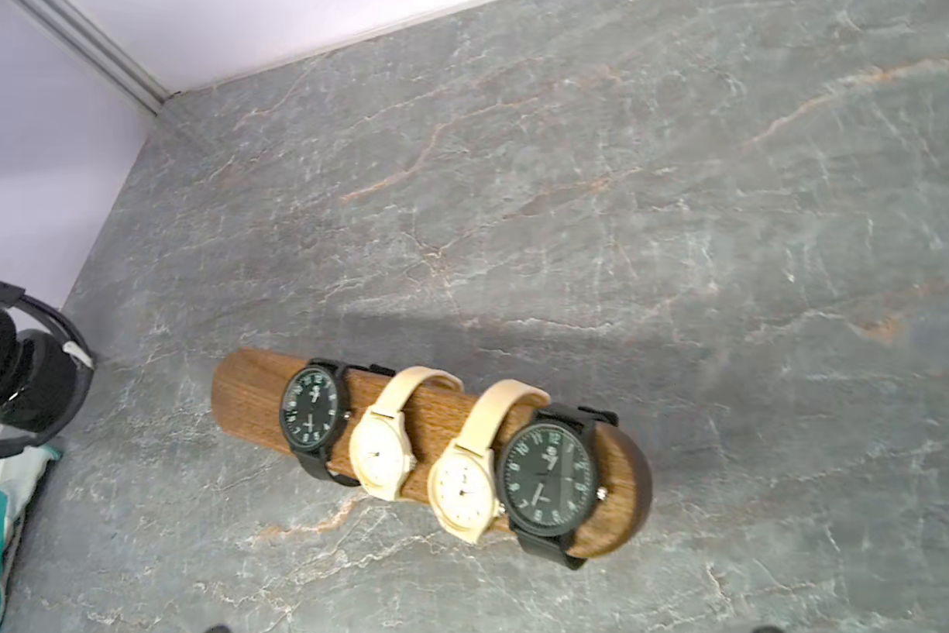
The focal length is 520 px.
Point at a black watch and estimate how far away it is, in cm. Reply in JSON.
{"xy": [315, 398], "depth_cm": 26.1}
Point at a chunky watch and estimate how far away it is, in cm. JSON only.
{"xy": [460, 482], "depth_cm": 21.3}
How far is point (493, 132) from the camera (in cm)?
41.1
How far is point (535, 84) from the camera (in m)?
0.411
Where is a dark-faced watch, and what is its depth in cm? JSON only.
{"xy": [548, 472], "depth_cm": 19.8}
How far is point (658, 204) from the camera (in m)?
0.325
